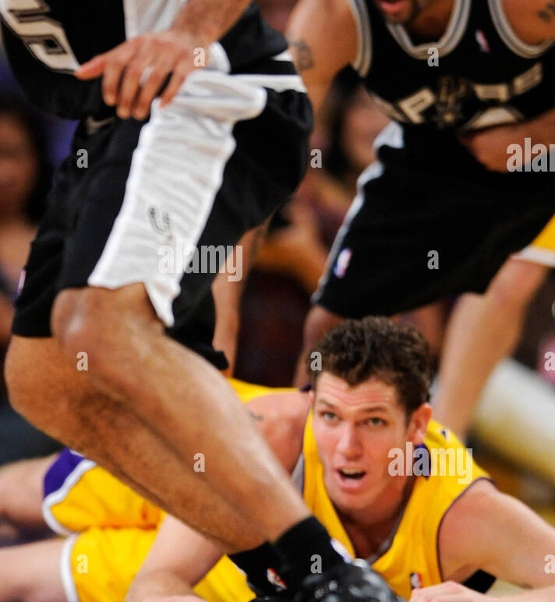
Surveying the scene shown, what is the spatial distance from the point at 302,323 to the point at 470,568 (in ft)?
19.9

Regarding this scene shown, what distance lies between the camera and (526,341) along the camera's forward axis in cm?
1416

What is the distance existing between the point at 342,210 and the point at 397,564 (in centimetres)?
641

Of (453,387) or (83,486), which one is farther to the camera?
(453,387)

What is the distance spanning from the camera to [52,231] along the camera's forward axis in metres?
5.63

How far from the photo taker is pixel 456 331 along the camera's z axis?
10060mm

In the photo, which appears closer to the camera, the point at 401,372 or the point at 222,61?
the point at 222,61

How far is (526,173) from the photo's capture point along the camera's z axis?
786 centimetres

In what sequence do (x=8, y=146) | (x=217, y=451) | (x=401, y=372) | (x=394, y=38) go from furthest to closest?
(x=8, y=146) > (x=394, y=38) > (x=401, y=372) > (x=217, y=451)

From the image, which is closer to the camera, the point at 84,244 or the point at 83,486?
the point at 84,244

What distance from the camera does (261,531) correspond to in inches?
193

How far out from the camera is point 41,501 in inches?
320

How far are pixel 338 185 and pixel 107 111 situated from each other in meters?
8.19

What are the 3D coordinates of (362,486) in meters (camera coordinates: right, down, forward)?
(0.20, 0.43, 6.60)

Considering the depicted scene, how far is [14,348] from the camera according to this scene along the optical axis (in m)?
5.74

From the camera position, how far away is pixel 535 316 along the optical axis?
14322 millimetres

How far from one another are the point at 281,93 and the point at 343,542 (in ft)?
4.99

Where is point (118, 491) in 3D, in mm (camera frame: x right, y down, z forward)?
(-434, 520, 7793)

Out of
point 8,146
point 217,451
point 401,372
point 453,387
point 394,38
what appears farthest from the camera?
point 8,146

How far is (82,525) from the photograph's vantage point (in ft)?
25.8

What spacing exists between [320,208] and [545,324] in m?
1.82

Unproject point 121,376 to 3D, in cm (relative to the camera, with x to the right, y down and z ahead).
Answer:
(-26, 13, 483)

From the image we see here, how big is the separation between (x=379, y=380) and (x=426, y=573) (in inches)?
21.4
